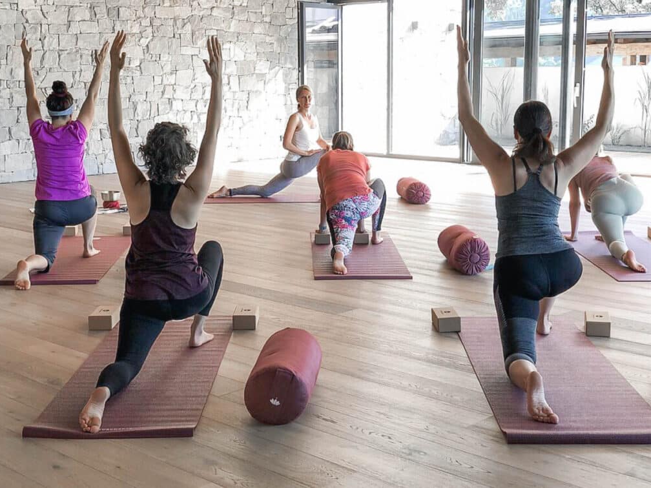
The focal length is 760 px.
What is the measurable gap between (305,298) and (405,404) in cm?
137

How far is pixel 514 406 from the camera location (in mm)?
2464

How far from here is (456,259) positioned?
14.1 feet

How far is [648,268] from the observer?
433 centimetres

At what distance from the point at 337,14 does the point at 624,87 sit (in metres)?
4.57

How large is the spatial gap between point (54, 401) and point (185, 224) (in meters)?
0.73

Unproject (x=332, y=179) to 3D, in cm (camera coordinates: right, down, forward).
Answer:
(4, -38, 455)

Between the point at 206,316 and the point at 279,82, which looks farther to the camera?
the point at 279,82

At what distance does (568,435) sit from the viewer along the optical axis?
224cm

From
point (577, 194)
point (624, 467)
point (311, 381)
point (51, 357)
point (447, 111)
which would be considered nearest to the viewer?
point (624, 467)

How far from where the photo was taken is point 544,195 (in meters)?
2.51

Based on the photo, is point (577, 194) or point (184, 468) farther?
point (577, 194)

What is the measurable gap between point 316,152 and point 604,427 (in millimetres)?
4725

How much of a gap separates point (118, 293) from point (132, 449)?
1.87 metres

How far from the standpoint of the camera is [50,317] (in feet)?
11.6

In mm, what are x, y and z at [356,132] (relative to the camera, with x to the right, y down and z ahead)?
(459, -1676, 11437)

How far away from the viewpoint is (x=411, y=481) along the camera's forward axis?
2.04 m

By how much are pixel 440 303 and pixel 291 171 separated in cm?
334

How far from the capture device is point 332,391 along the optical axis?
8.72ft

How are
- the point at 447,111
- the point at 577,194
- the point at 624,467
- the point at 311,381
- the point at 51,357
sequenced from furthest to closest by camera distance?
1. the point at 447,111
2. the point at 577,194
3. the point at 51,357
4. the point at 311,381
5. the point at 624,467

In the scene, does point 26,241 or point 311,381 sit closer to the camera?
point 311,381

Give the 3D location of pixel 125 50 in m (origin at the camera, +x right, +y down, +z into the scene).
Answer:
(-2.35, -2.28, 8.99)

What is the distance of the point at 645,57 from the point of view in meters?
11.4
